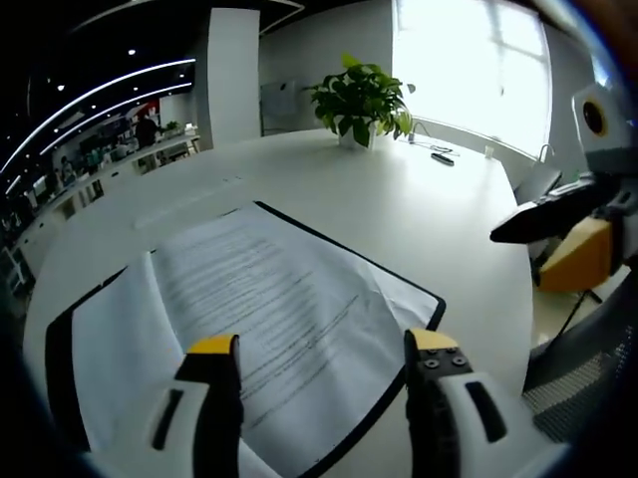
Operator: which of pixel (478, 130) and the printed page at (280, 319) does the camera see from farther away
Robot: The farther one is pixel (478, 130).
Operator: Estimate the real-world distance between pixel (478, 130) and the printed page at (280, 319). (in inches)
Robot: Somewhere around 92.8 in.
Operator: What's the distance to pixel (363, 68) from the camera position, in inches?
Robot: Roughly 22.5 in.
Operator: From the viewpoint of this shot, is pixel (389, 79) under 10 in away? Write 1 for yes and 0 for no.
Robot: 0
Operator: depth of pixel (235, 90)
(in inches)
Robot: Approximately 80.4 in.
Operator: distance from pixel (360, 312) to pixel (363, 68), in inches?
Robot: It's about 31.9 in.
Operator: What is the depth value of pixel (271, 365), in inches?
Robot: Its depth is about 4.8 in.
